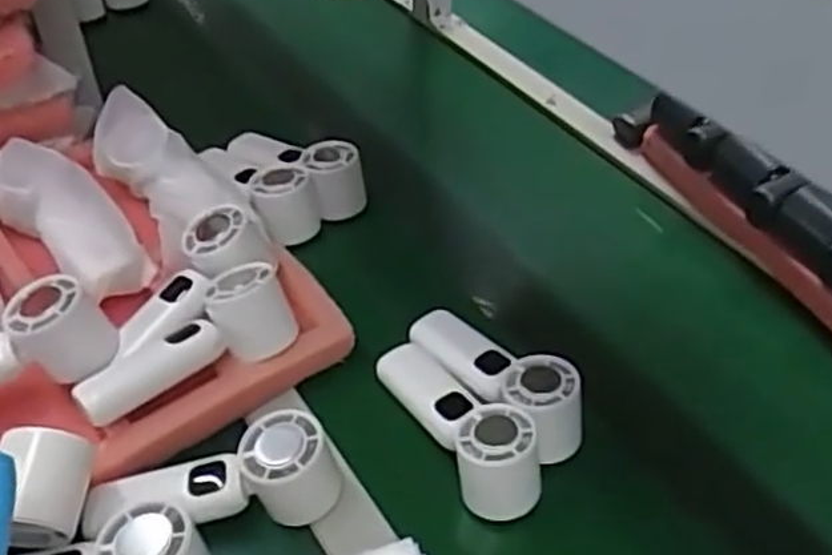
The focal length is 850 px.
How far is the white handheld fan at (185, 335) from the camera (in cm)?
59.5
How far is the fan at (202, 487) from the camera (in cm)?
53.4
